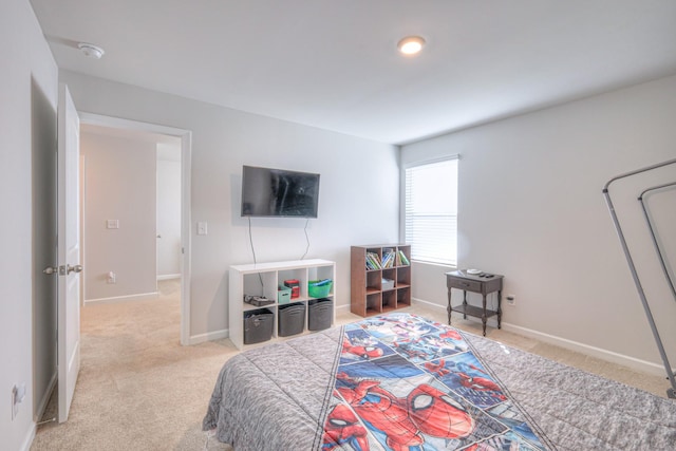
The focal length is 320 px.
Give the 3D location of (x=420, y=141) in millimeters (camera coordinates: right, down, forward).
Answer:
(1214, -1237, 4621)

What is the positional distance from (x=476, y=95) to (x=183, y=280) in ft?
11.1

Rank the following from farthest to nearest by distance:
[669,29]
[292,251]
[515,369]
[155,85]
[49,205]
[292,251] → [155,85] → [49,205] → [669,29] → [515,369]

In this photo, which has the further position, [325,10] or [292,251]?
[292,251]

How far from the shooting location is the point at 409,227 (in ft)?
16.1

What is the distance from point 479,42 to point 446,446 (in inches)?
89.8

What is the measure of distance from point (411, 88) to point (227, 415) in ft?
9.09

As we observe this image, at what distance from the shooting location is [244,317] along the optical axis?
3.15m

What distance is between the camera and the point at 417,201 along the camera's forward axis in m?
4.75

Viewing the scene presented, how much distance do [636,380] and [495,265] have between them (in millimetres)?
1513

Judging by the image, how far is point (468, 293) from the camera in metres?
3.96

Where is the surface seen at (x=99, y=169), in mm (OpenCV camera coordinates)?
(-3446, -810, 4566)

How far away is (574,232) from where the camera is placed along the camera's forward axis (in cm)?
309

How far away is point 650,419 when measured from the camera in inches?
46.5

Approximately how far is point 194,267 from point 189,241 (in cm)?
28

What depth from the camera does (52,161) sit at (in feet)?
7.88

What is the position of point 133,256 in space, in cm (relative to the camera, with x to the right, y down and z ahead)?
(-313, 47, 483)

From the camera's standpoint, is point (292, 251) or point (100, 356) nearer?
point (100, 356)

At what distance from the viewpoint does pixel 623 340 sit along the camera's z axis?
9.18ft

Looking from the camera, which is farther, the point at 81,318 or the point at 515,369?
the point at 81,318

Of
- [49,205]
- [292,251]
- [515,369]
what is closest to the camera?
[515,369]

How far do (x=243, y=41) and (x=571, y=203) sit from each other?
325cm

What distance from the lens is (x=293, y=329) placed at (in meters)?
3.37
